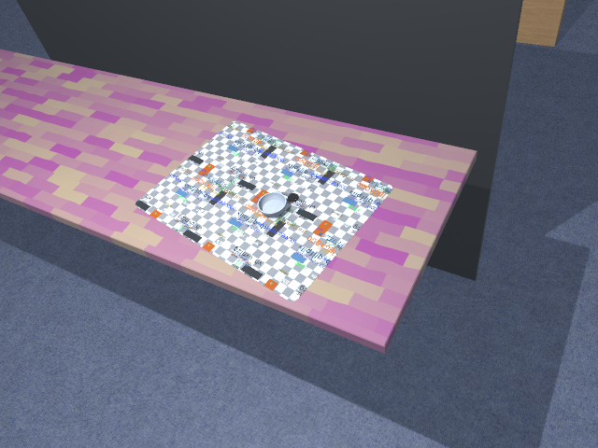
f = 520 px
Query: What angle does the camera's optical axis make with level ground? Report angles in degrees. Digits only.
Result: 48
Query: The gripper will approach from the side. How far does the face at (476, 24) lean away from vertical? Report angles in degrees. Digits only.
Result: 0
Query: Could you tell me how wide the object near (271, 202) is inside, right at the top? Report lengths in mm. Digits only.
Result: 60
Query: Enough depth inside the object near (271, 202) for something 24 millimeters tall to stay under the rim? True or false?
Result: false
